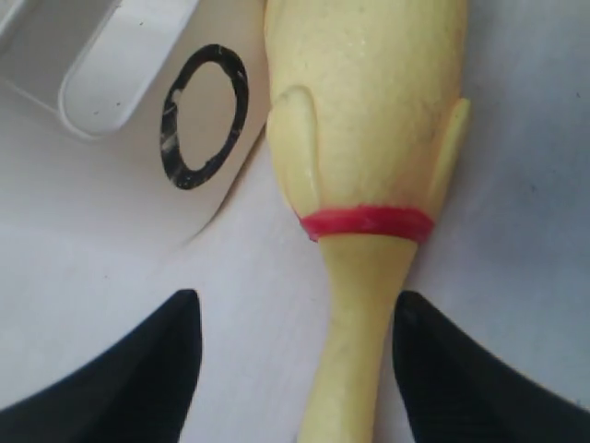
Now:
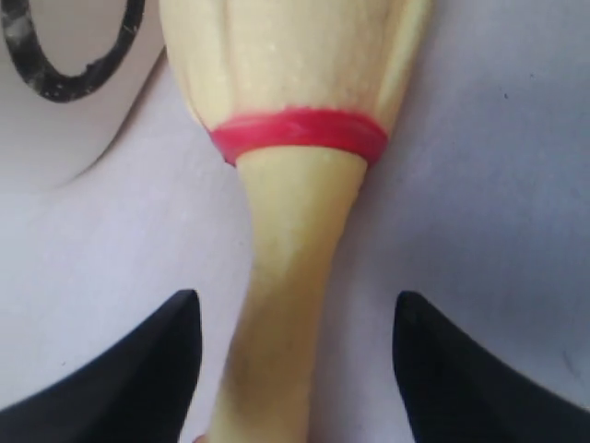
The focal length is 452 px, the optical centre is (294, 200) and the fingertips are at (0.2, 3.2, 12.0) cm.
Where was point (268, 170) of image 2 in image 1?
[344, 250]
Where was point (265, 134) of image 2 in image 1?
[343, 224]
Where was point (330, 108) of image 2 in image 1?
[390, 206]
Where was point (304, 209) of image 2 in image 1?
[369, 281]
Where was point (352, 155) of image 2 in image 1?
[406, 240]
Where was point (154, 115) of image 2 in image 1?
[249, 192]
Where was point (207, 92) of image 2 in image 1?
[301, 191]
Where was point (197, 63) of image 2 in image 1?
[294, 171]
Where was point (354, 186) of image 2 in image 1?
[407, 262]
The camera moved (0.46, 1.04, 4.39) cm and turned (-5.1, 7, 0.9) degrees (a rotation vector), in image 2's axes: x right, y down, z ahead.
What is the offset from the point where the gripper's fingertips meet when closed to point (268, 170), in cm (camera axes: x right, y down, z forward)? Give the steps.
Match in image 1: (344, 250)
Lens distortion: small
With the camera's turn undone = (344, 250) rotated by (5.1, -7, -0.9) degrees = (289, 209)
Parallax in y = 209 - 170 = 39 px
Pixels from centre = 209 - 200 = 9 px
Depth = (focal length × move down - pixels from centre × move ahead) / parallax = (452 × 1.04 - 9 × 4.39) / 39 = (470.08 - 39.51) / 39 = 430.57 / 39 = 11.0 cm
Right of the camera = (x - centre x) × depth / focal length = (268 - 294) × 11.0 / 452 = -0.6 cm
Down from the camera = (y - centre y) × depth / focal length = (170 - 200) × 11.0 / 452 = -0.7 cm
Offset = (right, down, depth) - fingertips = (-0.6, -0.7, 11.0) - (0.2, 3.2, 12.0) = (-0.8, -3.9, -1.0) cm
Between the fingers? no
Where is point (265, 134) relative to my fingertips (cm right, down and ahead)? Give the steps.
Match in image 1: (343, 224)
Lens distortion: small
With the camera's turn undone = (343, 224) rotated by (5.1, -7, -0.9) degrees = (288, 183)
Parallax in y = 183 - 134 = 49 px
Pixels from centre = 183 - 200 = -17 px
Depth = (focal length × move down - pixels from centre × move ahead) / parallax = (452 × 1.04 - (-17) × 4.39) / 49 = (470.08 - (-74.63)) / 49 = 544.71 / 49 = 11.1 cm
Right of the camera = (x - centre x) × depth / focal length = (265 - 294) × 11.1 / 452 = -0.7 cm
Down from the camera = (y - centre y) × depth / focal length = (134 - 200) × 11.1 / 452 = -1.6 cm
Offset = (right, down, depth) - fingertips = (-0.7, -1.6, 11.1) - (0.2, 3.2, 12.0) = (-0.9, -4.8, -0.9) cm
Between the fingers? no
